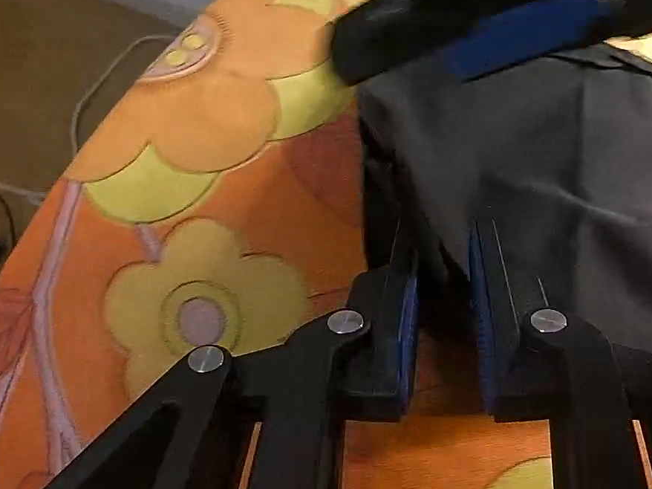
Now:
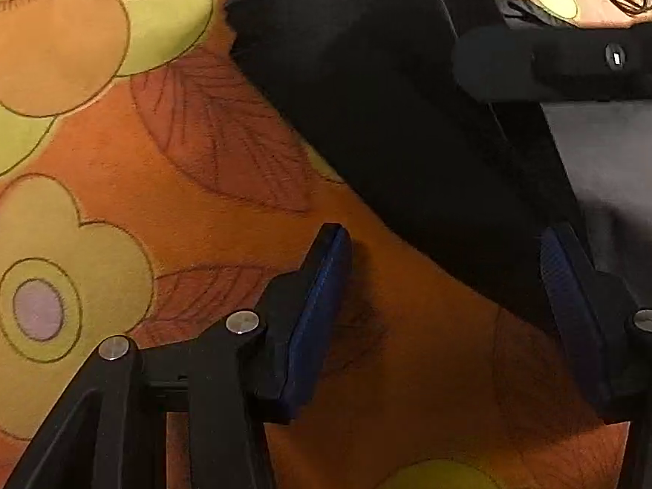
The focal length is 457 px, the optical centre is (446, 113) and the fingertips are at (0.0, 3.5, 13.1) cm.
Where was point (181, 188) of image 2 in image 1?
[334, 227]
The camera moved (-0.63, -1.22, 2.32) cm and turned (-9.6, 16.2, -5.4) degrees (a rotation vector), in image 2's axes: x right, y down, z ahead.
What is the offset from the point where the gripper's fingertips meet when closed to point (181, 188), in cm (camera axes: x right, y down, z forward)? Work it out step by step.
In image 1: (334, 227)
Lens distortion: too large to triangulate
Estimated depth ≈ 11.1 cm
Right of the camera ≈ -7.4 cm
Down from the camera ≈ 2.1 cm
From the fingertips = (right, down, depth) - fingertips = (-7.4, 2.1, 11.1) - (0.0, 3.5, 13.1) = (-7.4, -1.4, -2.0) cm
Between the fingers? no
